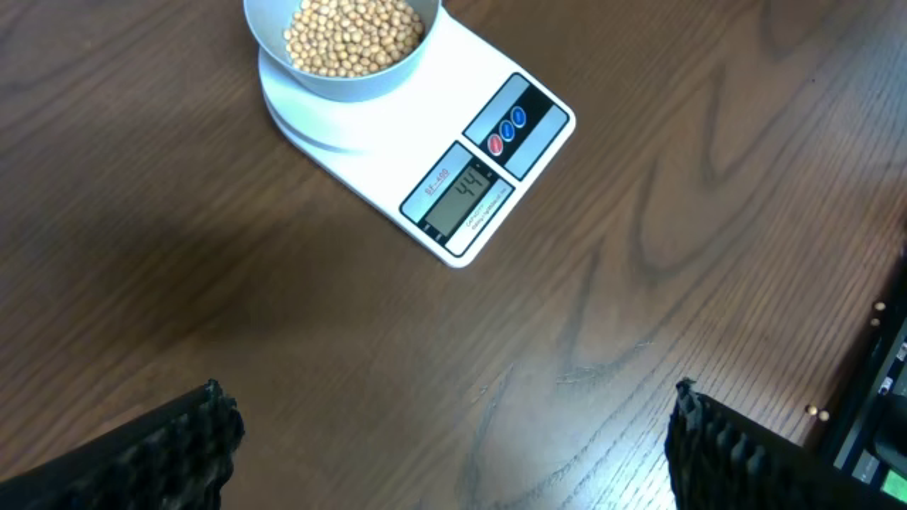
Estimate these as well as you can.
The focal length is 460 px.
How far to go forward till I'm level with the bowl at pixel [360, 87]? Roughly 9.3 in.
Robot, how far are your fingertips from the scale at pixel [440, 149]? Around 10.2 in, I'd say.
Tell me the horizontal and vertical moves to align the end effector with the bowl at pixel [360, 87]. The offset is 2.4 in to the left and 1.6 in up.
